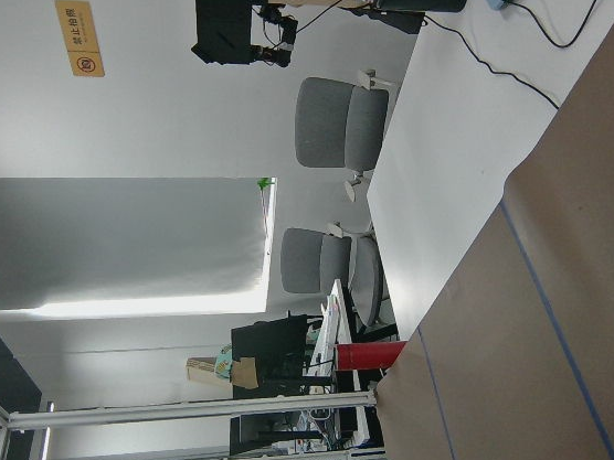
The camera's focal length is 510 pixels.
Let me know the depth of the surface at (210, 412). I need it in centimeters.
~127.0 cm
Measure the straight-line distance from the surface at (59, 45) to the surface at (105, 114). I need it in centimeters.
~43.5 cm
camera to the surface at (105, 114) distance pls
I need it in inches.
~112.1 in
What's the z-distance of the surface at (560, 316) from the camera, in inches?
~24.0 in
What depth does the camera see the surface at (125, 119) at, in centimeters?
~289.0 cm
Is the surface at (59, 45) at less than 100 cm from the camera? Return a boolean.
false
